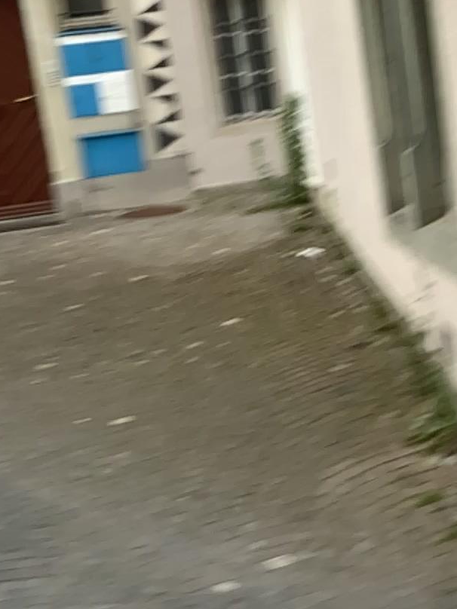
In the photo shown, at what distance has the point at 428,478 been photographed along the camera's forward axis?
419 cm

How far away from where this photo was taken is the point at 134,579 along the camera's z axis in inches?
144

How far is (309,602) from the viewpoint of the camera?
3354 millimetres

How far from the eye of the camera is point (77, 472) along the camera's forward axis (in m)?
4.80
